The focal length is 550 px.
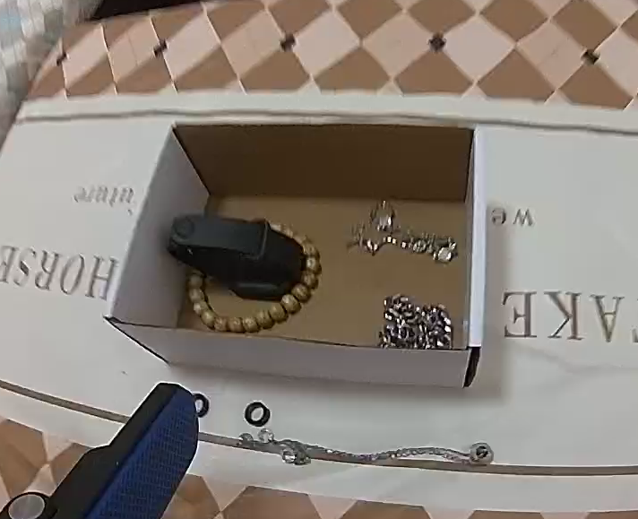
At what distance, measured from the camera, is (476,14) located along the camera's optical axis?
40.2cm

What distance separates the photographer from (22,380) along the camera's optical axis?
334 millimetres

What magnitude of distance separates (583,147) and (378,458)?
23.7 centimetres

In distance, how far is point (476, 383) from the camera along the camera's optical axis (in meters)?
0.281

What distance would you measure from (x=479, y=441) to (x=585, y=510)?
0.224 feet

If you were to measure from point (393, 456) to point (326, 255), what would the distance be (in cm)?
12.4

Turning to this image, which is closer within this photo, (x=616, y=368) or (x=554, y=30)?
(x=616, y=368)

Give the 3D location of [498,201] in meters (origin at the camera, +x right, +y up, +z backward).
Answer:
(0.110, 0.036, -0.326)

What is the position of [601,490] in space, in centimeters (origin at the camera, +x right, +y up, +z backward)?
(14.1, -12.3, -24.1)

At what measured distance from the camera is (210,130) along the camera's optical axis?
0.306 meters

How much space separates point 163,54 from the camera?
445 mm

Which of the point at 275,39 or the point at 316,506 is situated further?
the point at 275,39

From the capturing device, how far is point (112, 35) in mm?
475

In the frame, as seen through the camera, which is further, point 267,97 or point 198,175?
point 267,97

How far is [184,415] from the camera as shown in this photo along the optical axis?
109 millimetres

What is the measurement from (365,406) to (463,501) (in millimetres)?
73

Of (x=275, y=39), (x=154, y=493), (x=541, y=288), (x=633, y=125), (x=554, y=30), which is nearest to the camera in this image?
(x=154, y=493)

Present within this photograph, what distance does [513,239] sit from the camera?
313 mm

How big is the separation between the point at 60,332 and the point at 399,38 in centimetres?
32.8

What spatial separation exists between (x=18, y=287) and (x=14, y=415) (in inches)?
3.72

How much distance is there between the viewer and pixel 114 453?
9.0 cm

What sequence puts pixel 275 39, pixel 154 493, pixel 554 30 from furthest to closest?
pixel 275 39, pixel 554 30, pixel 154 493

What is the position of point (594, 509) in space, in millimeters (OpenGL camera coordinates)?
(135, -132, -238)
